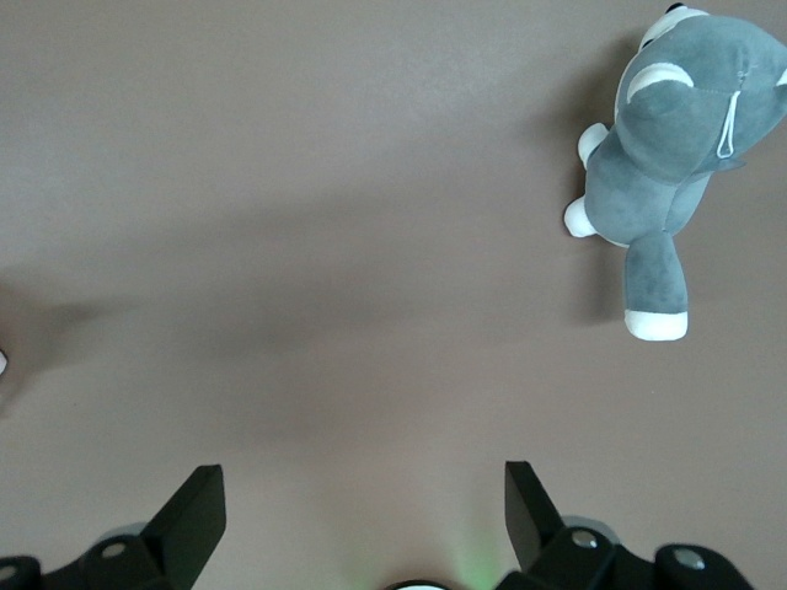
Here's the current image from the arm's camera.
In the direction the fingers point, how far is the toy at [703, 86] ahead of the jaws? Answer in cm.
That'd be 18.1 cm.
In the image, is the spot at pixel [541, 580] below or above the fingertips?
In the image, the spot at pixel [541, 580] is below the fingertips.
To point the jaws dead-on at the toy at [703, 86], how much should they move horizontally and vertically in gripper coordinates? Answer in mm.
The gripper should go 224 mm to the right and 185 mm up.
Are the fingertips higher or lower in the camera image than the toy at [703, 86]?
The fingertips are lower in the camera image.
